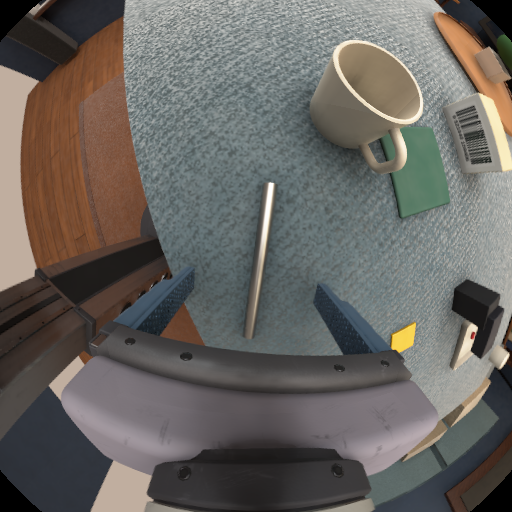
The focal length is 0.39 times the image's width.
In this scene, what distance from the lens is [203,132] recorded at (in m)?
0.192

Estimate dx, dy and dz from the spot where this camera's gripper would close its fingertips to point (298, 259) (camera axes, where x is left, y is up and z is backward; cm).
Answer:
(-4.8, 2.8, -1.9)

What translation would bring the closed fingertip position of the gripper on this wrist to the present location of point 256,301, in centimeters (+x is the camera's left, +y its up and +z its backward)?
(-0.1, -1.9, -1.3)

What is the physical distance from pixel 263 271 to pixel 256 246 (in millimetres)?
28

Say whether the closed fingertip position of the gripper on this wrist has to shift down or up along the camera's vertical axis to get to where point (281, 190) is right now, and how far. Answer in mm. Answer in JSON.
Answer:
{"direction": "up", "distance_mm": 102}

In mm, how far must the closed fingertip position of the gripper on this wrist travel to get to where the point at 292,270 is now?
50

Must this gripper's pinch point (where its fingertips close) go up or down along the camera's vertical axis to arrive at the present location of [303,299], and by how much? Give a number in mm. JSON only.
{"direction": "down", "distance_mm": 21}

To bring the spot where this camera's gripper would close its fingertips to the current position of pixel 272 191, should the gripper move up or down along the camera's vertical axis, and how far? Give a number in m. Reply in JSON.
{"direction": "up", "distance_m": 0.096}

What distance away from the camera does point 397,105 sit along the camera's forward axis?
0.417 ft

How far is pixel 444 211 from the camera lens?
0.207 metres

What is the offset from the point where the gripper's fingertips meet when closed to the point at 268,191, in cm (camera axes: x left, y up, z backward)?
(-1.3, 9.6, 1.3)

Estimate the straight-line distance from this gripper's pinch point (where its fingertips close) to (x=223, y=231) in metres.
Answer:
0.069

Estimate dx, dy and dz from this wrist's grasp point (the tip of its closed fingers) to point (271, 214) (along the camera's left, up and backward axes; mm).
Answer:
(-16, 73, 6)

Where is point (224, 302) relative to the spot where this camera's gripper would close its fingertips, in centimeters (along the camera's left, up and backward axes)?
(3.8, -2.5, -3.1)

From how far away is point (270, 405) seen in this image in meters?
0.047

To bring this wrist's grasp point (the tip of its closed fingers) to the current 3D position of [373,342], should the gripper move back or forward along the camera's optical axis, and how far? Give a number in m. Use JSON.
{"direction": "back", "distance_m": 0.106}

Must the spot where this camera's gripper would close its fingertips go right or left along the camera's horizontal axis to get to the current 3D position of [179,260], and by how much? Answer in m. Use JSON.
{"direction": "left", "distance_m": 0.090}

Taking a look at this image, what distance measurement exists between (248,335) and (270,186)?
0.171 meters

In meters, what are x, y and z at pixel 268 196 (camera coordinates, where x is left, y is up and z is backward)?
(-0.012, 0.059, -0.194)
